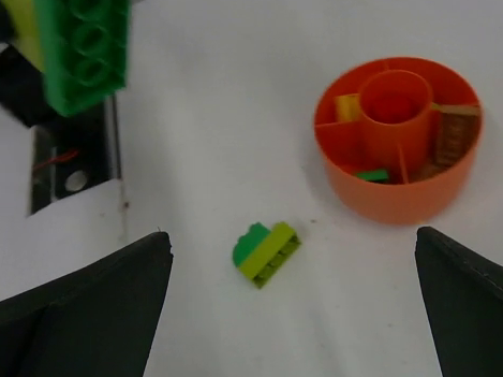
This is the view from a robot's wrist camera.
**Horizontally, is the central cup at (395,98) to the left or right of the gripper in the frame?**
Right

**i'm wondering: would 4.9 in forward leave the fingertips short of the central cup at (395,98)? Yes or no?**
Yes

